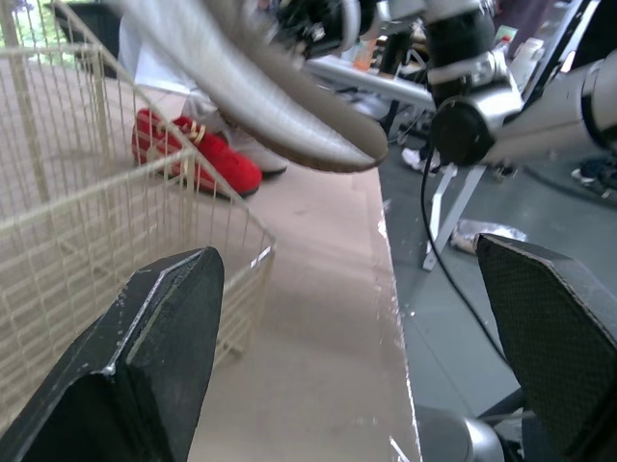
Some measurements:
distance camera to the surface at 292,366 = 27.5 cm
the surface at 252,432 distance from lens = 23.0 cm
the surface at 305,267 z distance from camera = 37.2 cm
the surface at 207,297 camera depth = 8.4 cm
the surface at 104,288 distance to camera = 28.6 cm
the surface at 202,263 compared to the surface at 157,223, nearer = the surface at 202,263
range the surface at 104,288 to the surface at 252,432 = 15.5 cm
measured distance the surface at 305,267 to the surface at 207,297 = 28.8 cm
